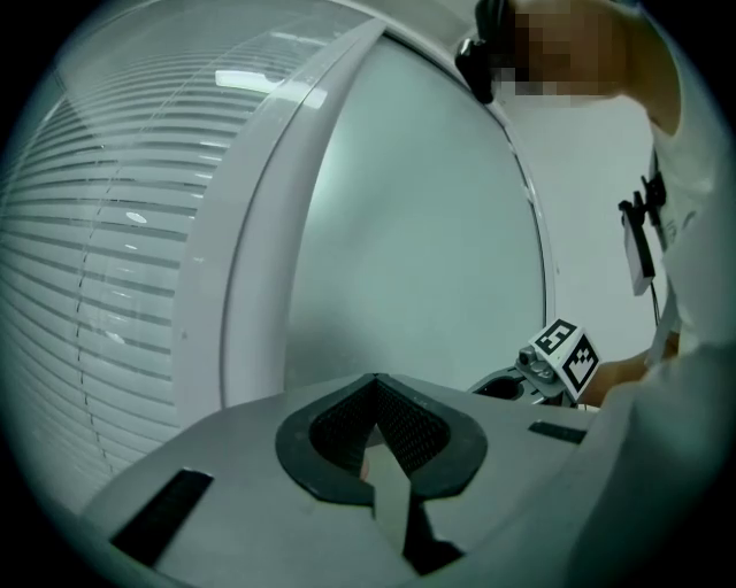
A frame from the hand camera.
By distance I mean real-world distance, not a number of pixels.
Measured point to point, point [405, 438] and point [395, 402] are 2cm apart.
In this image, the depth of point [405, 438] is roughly 7cm.
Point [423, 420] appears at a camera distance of 6cm.
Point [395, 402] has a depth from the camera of 8cm.
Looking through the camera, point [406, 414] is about 7cm away.
